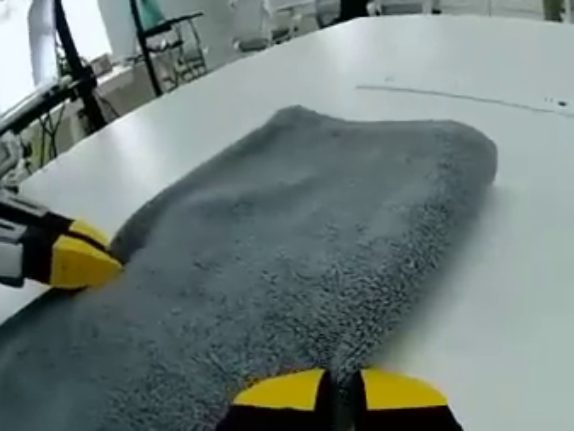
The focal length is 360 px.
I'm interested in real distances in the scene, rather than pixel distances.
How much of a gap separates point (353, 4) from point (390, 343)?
2.809 m

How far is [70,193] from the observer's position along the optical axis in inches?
15.31

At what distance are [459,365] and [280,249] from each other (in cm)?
9.5

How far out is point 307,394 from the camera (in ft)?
0.303

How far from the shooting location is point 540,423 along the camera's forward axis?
84 millimetres

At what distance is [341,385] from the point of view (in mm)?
111

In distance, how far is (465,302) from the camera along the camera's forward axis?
0.136 m

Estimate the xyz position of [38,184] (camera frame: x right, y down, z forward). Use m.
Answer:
(-0.412, -0.048, 0.488)

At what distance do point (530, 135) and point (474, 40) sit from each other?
1.253 feet

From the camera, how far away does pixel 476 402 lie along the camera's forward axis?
0.101 m

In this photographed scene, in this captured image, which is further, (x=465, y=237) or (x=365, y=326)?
(x=465, y=237)

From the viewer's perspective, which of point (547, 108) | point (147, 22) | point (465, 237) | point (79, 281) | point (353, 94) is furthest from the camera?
point (147, 22)

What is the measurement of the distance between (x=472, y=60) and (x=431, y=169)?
1.104ft

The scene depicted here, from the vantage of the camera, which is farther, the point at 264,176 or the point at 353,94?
the point at 353,94

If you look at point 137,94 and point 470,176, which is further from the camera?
point 137,94

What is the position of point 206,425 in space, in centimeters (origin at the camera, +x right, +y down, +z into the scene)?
(-3.1, 7.5, 11.2)

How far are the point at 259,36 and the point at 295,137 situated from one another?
10.609 ft

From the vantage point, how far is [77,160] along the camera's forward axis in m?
0.503

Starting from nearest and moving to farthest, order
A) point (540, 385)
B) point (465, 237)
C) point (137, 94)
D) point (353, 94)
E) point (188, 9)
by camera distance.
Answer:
point (540, 385)
point (465, 237)
point (353, 94)
point (137, 94)
point (188, 9)

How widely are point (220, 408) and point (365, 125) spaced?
19.1 cm

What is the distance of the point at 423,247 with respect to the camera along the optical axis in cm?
14.5

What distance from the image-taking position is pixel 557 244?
5.54 inches

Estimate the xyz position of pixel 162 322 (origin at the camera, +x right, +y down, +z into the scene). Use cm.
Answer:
(-5.9, 5.0, 15.8)
